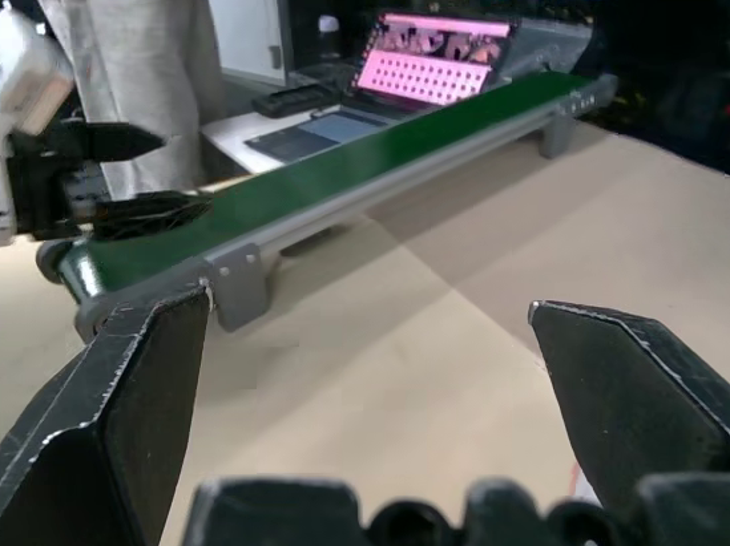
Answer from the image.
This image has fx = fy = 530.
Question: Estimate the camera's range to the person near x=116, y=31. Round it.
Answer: 84 centimeters

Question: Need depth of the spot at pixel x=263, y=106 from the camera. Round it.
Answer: 103 centimeters

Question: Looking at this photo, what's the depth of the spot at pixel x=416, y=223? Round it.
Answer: 52 centimeters

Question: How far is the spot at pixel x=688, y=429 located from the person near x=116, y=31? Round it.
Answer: 99 centimeters

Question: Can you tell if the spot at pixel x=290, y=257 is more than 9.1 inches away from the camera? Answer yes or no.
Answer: yes

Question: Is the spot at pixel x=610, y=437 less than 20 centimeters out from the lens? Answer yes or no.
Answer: yes

